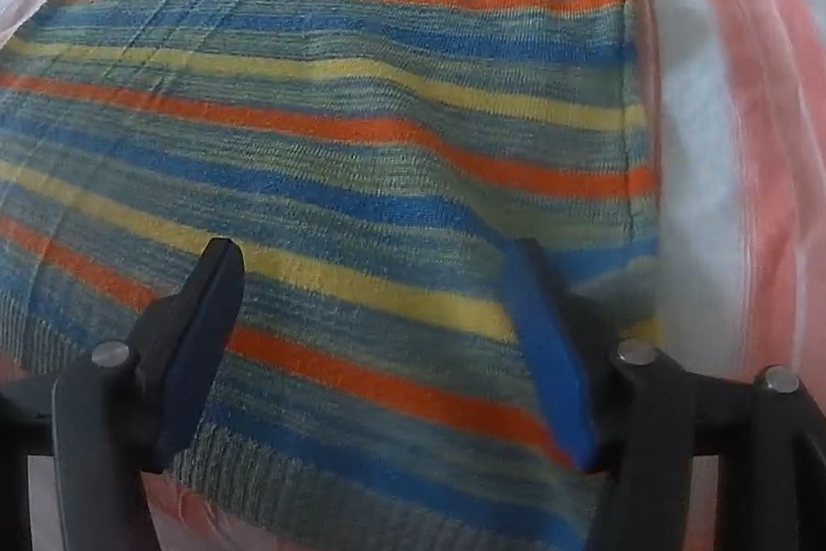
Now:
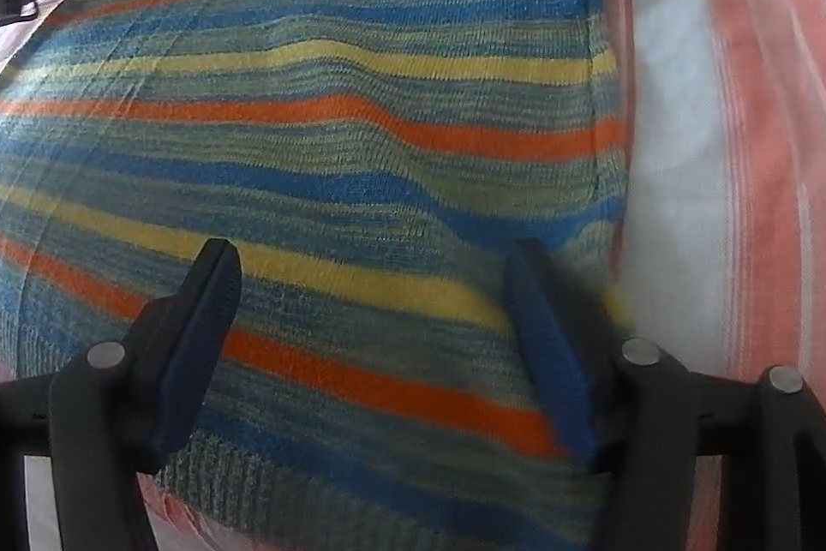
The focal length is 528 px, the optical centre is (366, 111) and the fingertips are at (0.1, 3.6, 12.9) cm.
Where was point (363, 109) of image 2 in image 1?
[415, 134]
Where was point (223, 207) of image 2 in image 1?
[269, 218]
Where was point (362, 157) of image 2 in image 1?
[416, 181]
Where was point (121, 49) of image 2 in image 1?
[144, 37]
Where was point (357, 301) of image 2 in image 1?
[408, 318]
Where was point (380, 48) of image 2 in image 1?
[426, 74]
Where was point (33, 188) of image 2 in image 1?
[47, 173]
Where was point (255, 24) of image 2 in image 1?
[294, 32]
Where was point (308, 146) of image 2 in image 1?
[360, 166]
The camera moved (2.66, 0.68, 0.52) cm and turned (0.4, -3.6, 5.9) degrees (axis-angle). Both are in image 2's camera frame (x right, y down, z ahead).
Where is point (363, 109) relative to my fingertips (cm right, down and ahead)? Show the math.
In image 1: (415, 134)
Lens distortion: small
Corrected for the turn = (415, 134) rotated by (-0.4, 3.6, -5.9) degrees = (451, 131)
Parallax in x = 451 − 363 = 88 px
Pixels from centre = 451 − 366 = 85 px
Depth = (focal length × move right − pixels from centre × move ahead) ÷ parallax = (528 × 2.66 − 85 × 0.52) ÷ 88 = (1404.48 − 44.2) ÷ 88 = 1360.28 ÷ 88 = 15.5 cm
Right of the camera = (x − centre x) × depth ÷ focal length = (363 − 366) × 15.5 ÷ 528 = -0.1 cm
Down from the camera = (y − centre y) × depth ÷ focal length = (109 − 111) × 15.5 ÷ 528 = -0.1 cm
Offset = (right, down, depth) − fingertips = (-0.1, -0.1, 15.5) − (0.1, 3.6, 12.9) = (-0.2, -3.7, 2.6) cm
Would the fingertips close on that exact spot? no
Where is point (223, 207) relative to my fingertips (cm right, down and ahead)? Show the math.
In image 1: (269, 218)
Lens distortion: small
Corrected for the turn = (269, 218) rotated by (-0.4, 3.6, -5.9) degrees = (314, 229)
Parallax in x = 314 − 223 = 91 px
Pixels from centre = 314 − 366 = -52 px
Depth = (focal length × move right − pixels from centre × move ahead) ÷ parallax = (528 × 2.66 − (-52) × 0.52) ÷ 91 = (1404.48 − (-27.04)) ÷ 91 = 1431.52 ÷ 91 = 15.7 cm
Right of the camera ≈ -4.4 cm
Down from the camera ≈ 3.0 cm
Offset = (right, down, depth) − fingertips = (-4.4, 3.0, 15.7) − (0.1, 3.6, 12.9) = (-4.5, -0.6, 2.8) cm
Would the fingertips close on that exact spot? no
